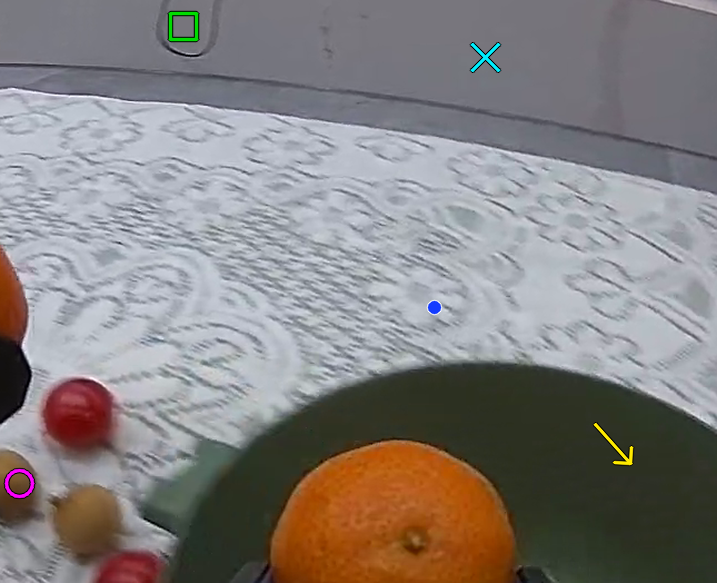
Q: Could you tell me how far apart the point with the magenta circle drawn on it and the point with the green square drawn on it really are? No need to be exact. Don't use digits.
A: one thousand four hundred ninety-nine millimetres
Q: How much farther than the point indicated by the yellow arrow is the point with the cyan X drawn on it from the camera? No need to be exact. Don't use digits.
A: one thousand three hundred four millimetres
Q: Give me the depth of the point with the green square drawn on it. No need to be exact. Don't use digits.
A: one thousand six hundred forty-five millimetres
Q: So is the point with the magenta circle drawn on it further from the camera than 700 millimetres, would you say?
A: no
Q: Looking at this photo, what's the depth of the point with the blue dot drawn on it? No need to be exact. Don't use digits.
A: four hundred thirty-six millimetres
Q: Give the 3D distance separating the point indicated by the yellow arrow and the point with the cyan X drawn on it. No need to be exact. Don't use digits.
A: one thousand four hundred ten millimetres
